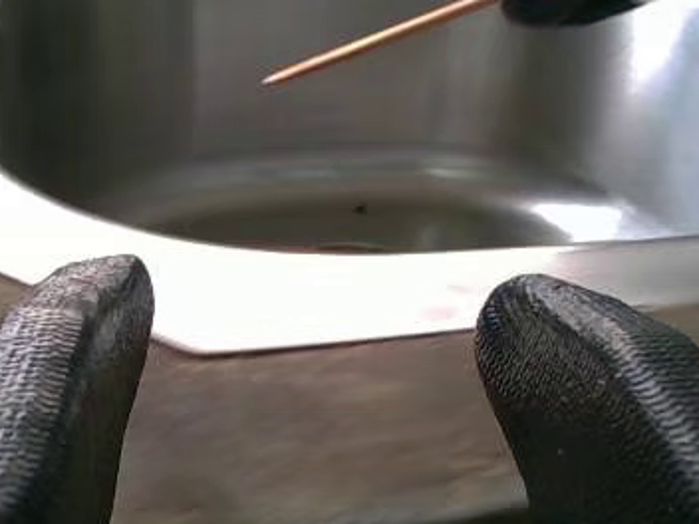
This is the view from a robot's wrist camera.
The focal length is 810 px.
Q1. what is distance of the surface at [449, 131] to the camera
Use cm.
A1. 65.1

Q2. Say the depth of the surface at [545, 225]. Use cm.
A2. 62.7

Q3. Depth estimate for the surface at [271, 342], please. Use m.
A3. 0.134

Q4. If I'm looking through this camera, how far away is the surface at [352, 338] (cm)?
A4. 13.7

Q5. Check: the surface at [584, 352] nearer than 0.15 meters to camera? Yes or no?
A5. yes

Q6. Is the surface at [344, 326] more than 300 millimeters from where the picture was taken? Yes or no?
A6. no

